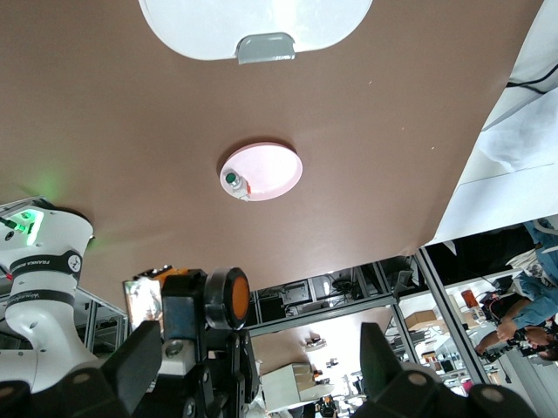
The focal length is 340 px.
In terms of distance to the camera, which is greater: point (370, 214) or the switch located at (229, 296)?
point (370, 214)
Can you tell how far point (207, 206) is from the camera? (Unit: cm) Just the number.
82.3
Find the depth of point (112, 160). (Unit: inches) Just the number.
25.5
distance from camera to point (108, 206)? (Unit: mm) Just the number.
753
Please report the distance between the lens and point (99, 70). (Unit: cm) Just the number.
50.4
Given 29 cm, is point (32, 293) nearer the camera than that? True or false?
false
